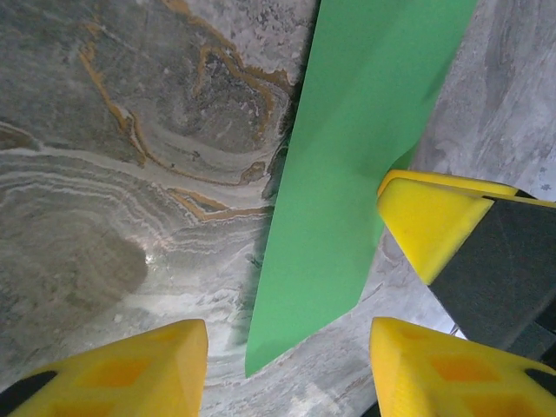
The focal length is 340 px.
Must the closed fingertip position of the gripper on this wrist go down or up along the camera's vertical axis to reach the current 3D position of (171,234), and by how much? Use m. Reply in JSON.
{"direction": "up", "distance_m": 0.028}

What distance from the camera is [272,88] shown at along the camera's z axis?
0.319 ft

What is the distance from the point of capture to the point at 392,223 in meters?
0.132

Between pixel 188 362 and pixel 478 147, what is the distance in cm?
26.1

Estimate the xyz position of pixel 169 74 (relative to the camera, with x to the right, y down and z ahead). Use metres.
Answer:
(-0.025, -0.030, 0.075)

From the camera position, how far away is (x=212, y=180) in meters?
0.096

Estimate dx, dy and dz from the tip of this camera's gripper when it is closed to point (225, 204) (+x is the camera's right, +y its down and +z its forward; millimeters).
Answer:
(-19, -36, 11)

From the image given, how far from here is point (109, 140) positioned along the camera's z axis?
7.2cm

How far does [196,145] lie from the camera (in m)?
0.088

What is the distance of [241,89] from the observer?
0.090m

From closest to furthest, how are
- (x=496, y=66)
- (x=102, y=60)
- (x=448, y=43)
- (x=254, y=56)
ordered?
(x=102, y=60) → (x=254, y=56) → (x=448, y=43) → (x=496, y=66)

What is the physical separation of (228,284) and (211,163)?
0.157 ft

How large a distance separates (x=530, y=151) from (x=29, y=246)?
504 mm

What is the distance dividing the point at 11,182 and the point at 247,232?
0.219 ft

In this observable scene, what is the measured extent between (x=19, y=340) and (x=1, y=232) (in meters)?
0.029

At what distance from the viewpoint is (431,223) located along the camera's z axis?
119 mm

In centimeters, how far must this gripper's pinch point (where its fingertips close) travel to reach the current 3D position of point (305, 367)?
12.8

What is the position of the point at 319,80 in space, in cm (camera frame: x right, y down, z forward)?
(1.2, -4.1, 10.8)

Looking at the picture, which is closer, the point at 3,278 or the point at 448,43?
the point at 3,278

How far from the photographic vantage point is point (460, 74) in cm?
18.1

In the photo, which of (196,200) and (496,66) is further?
(496,66)

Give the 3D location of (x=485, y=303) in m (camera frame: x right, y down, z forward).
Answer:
(0.067, 0.031, 0.112)

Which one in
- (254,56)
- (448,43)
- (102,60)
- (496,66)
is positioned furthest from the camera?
(496,66)

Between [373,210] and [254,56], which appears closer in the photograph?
[254,56]

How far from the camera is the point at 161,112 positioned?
7.8 cm

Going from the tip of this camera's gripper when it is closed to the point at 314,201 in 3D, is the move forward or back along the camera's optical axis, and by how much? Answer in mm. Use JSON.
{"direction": "forward", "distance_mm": 43}

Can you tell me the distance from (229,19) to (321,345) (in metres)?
0.186
